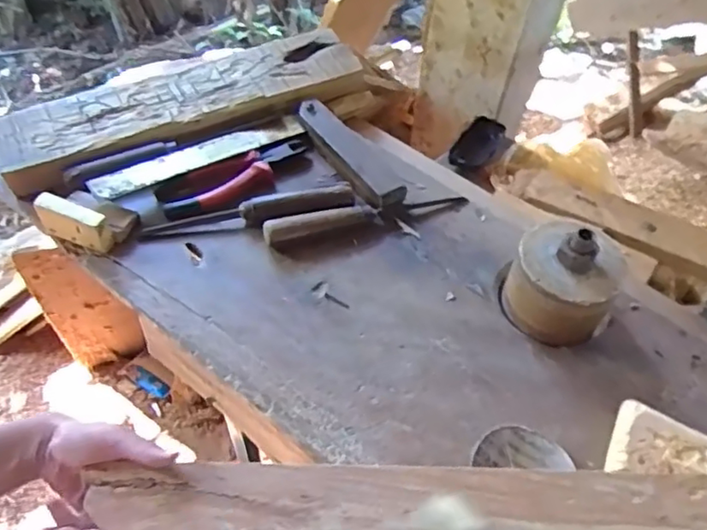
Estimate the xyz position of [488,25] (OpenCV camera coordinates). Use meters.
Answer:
(0.189, -0.336, 0.860)

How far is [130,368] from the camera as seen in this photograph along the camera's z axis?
1.431 meters

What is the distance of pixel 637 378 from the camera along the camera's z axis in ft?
1.929

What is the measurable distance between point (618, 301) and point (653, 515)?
0.773 feet

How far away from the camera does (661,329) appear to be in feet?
2.041

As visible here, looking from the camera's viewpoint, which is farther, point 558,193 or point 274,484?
point 558,193

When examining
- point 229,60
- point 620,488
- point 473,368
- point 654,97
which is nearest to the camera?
point 620,488

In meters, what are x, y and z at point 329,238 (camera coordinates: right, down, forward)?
(-0.027, -0.029, 0.676)

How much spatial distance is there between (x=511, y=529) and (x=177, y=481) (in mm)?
266

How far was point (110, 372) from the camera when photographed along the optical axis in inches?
58.50

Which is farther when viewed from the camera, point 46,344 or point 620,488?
point 46,344

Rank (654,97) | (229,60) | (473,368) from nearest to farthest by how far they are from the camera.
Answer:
(473,368)
(229,60)
(654,97)

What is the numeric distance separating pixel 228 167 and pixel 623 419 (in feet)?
1.626

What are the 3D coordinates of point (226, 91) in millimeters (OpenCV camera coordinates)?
(-164, -224, 794)

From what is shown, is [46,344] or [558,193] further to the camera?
[46,344]

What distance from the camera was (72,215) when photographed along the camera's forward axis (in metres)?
0.641

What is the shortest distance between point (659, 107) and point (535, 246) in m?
2.158

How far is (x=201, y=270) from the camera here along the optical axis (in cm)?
66.4

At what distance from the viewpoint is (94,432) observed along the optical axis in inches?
20.04

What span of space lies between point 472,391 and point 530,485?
0.116 m

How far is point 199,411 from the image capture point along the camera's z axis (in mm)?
1348

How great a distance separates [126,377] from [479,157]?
0.979 meters

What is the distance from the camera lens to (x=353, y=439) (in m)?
0.545
